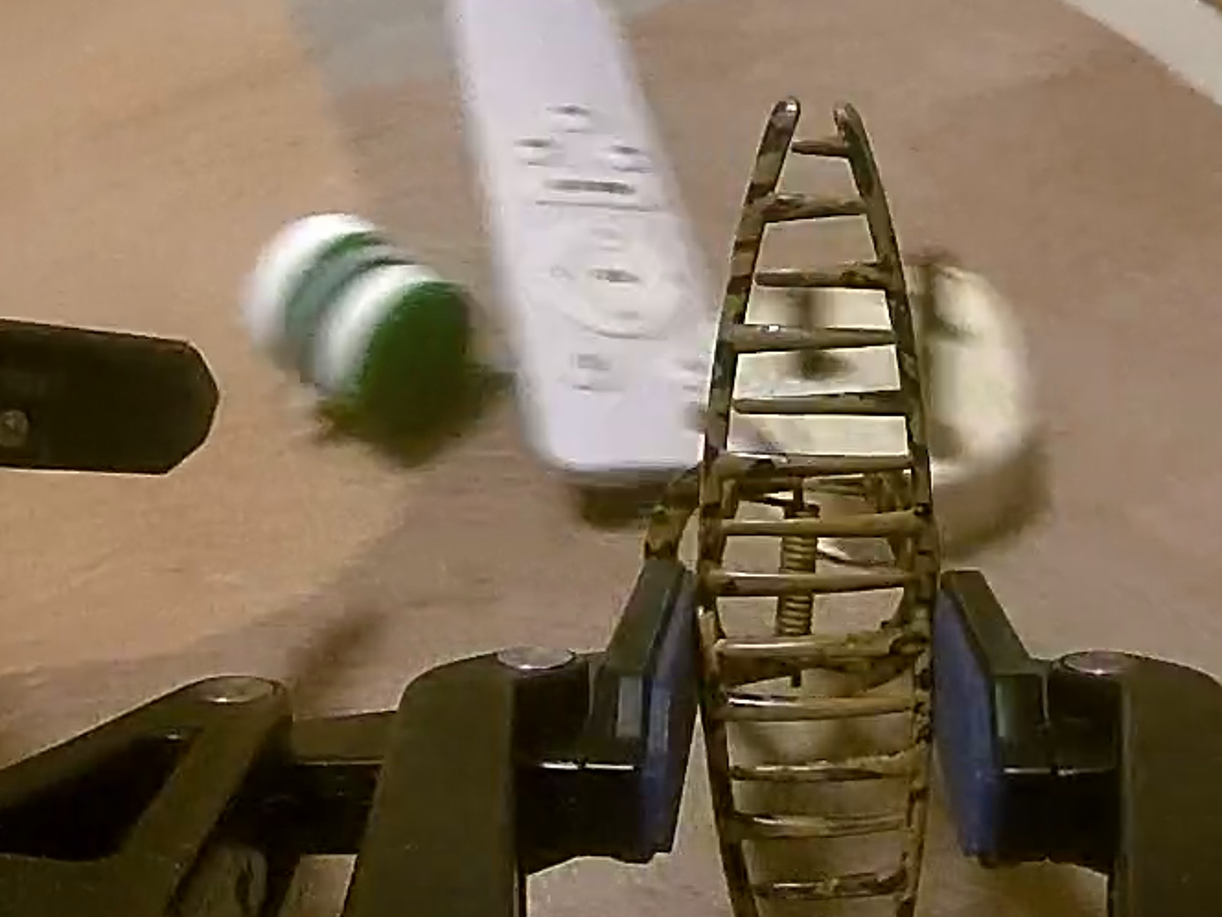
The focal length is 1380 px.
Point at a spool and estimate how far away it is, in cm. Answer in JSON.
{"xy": [356, 317], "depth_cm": 22.8}
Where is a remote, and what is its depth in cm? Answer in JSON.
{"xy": [576, 232], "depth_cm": 26.4}
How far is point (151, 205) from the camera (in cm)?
30.0
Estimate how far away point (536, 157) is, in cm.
27.9
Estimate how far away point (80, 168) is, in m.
0.312
